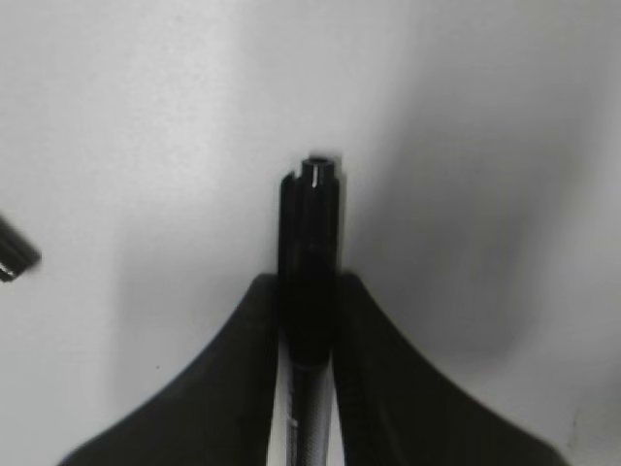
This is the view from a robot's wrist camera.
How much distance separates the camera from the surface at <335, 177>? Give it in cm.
roughly 10.5 cm
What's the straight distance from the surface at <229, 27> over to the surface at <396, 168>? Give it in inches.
roughly 1.8 in
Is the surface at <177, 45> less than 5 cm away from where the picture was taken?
no
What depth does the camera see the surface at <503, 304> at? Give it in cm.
roughly 11.8 cm
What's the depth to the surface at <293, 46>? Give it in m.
roughly 0.098 m
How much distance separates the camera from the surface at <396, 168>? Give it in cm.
roughly 10.6 cm
